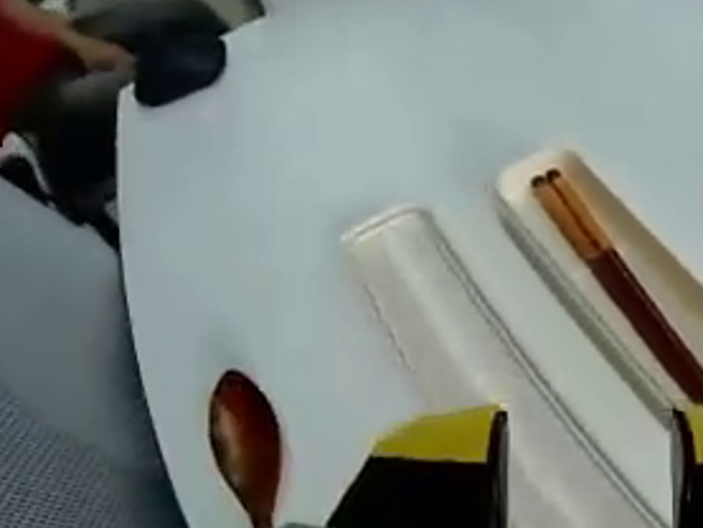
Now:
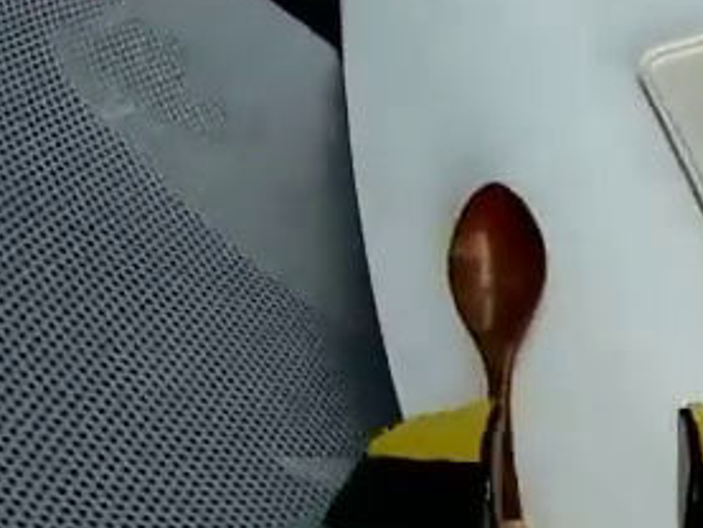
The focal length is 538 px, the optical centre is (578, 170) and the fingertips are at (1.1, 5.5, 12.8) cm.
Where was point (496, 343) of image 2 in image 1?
[255, 501]
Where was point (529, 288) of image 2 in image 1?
[269, 457]
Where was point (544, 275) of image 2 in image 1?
[280, 444]
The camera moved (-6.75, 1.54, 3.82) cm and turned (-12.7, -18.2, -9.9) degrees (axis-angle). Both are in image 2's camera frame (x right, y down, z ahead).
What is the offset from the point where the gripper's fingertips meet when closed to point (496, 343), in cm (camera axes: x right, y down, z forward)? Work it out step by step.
Same point in image 1: (255, 501)
Lens distortion: too large to triangulate
Estimated depth ≈ 19.1 cm
Right of the camera ≈ -3.1 cm
Down from the camera ≈ 6.4 cm
From the fingertips = (right, down, depth) - fingertips = (-3.1, 6.4, 19.1) - (1.1, 5.5, 12.8) = (-4.2, 0.9, 6.3) cm
If I closed now, would that point be between the fingertips? no
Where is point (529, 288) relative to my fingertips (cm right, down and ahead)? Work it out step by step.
Same point in image 1: (269, 457)
Lens distortion: too large to triangulate
Estimated depth ≈ 20.1 cm
Right of the camera = (x - centre x) × depth / focal length = (529 - 578) × 20.1 / 538 = -1.8 cm
Down from the camera = (y - centre y) × depth / focal length = (288 - 170) × 20.1 / 538 = 4.4 cm
From the fingertips = (right, down, depth) - fingertips = (-1.8, 4.4, 20.1) - (1.1, 5.5, 12.8) = (-2.9, -1.1, 7.3) cm
If I closed now, would that point be between the fingertips? no
